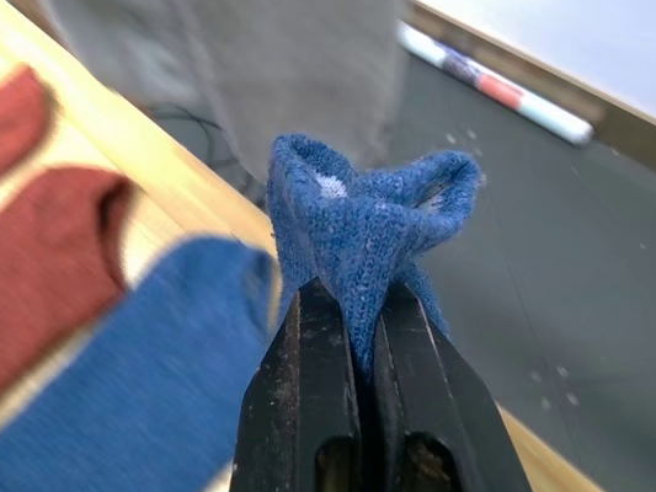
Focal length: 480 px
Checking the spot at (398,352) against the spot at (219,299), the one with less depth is the spot at (398,352).
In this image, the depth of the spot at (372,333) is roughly 7 cm.
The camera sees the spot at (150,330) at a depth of 22 cm.
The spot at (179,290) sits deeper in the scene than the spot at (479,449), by 17 cm.
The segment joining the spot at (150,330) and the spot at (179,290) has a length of 2 cm.
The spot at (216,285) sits 23 cm from the camera.
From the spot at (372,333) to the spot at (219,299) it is 17 cm.
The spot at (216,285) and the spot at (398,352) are 18 cm apart.
